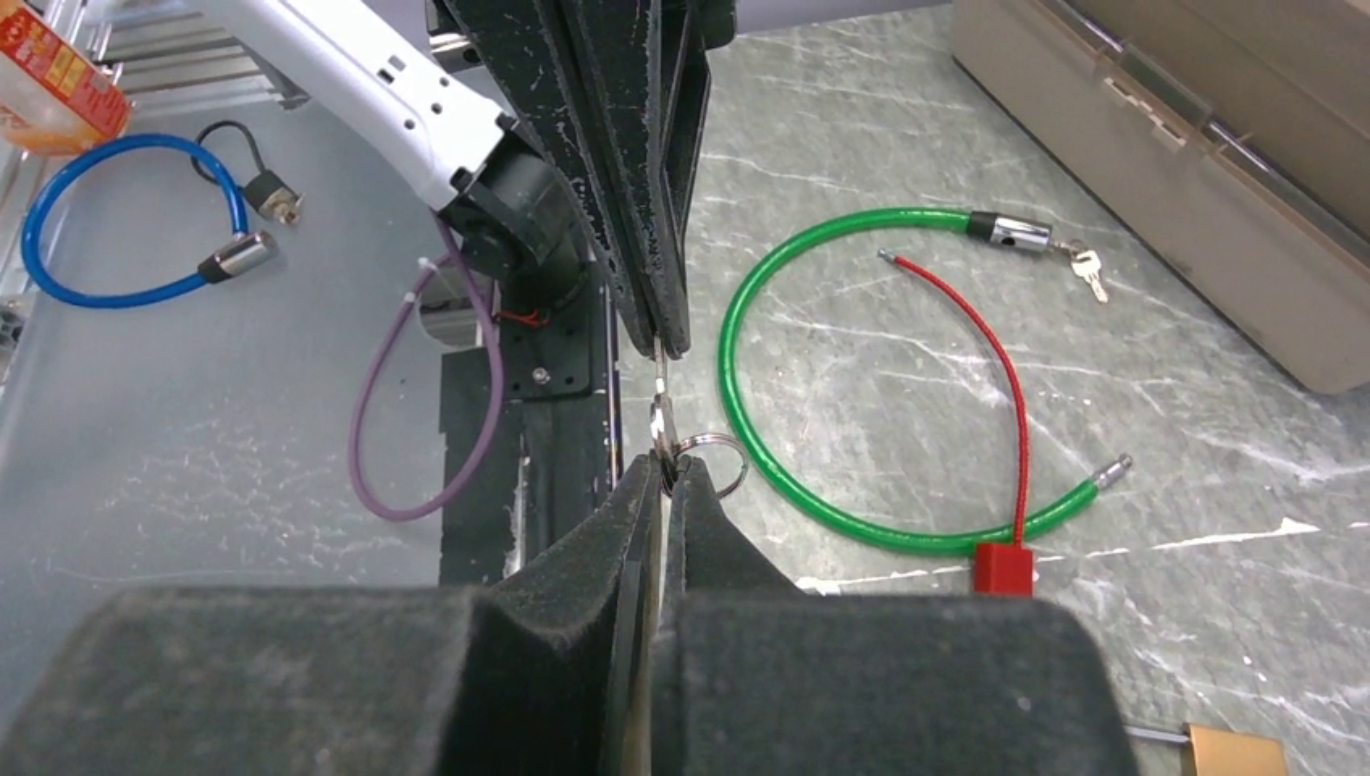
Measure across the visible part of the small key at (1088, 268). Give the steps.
Physical size ≈ 4.4 cm
Edge pixels: (1079, 250), (1105, 302)
Apparent size = √((1105 - 1079)² + (302 - 250)²) = 58 px
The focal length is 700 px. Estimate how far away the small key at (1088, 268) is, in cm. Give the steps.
Depth = focal length · physical size / apparent size = 700 · 4.4 / 58 = 53.1 cm
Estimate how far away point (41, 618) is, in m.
0.487
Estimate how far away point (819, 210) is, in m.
0.564
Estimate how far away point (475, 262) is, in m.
0.462
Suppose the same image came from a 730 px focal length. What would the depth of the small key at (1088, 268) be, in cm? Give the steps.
Depth = focal length · physical size / apparent size = 730 · 4.4 / 58 = 55.4 cm
